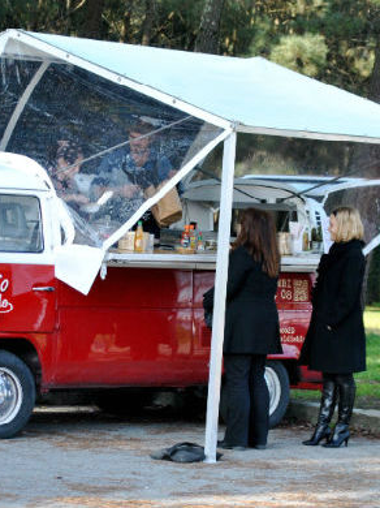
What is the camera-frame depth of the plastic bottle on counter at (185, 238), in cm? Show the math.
Opposite edges: (185, 224), (185, 248)
Actual size across the line of sight ≈ 21.5 cm
Size in the image = 248 - 224 = 24 px
Focal length ≈ 1230 px
Distance from the camera = focal length · actual size / size in the image = 1230 · 21.5 / 24 = 1101.9 cm
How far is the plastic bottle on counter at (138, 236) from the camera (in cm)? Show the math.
Opposite edges: (139, 221), (138, 252)
Actual size across the line of sight ≈ 26.6 cm
Size in the image = √((139 - 138)² + (252 - 221)²) = 31 px
Distance from the camera = focal length · actual size / size in the image = 1230 · 26.6 / 31 = 1055.4 cm
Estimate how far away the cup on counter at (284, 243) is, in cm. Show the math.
Opposite edges: (284, 231), (286, 255)
Actual size across the line of sight ≈ 23.3 cm
Size in the image = √((286 - 284)² + (255 - 231)²) = 24 px
Distance from the camera = focal length · actual size / size in the image = 1230 · 23.3 / 24 = 1194.1 cm
